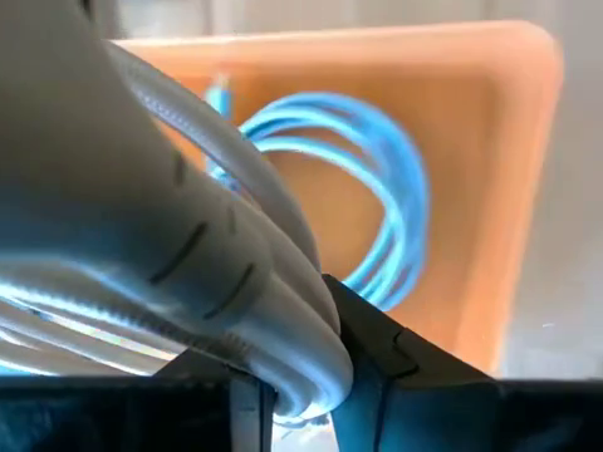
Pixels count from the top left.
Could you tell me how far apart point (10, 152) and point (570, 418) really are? around 5.7 centimetres
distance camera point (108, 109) around 4.2 centimetres
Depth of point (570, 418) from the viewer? around 3.8 centimetres
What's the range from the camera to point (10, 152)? around 3.6 centimetres
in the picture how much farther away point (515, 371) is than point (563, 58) around 3.5 centimetres
